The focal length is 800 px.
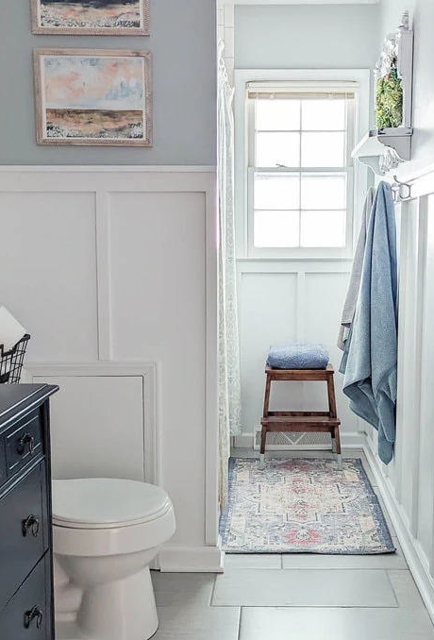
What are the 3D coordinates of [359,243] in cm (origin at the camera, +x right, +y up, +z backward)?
(71, 38, -399)

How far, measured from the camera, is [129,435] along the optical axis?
2977 mm

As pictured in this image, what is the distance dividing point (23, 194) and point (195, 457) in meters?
1.15

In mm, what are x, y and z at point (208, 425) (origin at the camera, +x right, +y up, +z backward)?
(-33, -393, -2972)

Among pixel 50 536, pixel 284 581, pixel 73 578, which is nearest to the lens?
pixel 50 536

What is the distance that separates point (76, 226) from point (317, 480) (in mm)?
1989

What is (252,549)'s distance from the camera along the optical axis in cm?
322

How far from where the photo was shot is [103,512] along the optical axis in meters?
2.41

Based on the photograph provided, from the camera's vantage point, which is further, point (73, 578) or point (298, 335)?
point (298, 335)

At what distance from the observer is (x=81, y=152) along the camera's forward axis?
290 centimetres

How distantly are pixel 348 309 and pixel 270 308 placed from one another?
835 mm

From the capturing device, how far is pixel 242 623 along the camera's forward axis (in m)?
2.60

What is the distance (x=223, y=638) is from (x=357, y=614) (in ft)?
1.57

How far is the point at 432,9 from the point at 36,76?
1396mm

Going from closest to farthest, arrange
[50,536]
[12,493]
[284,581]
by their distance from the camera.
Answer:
[12,493], [50,536], [284,581]

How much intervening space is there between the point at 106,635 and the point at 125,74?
1890 millimetres

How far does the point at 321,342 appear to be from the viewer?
472 centimetres

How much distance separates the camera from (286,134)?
4714 millimetres

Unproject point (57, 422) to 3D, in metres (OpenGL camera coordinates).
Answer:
(-0.60, -0.38, -2.97)

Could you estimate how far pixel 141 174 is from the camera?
288 cm

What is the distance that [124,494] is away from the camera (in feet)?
8.50

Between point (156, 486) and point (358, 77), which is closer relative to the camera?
point (156, 486)

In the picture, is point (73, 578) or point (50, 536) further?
point (73, 578)
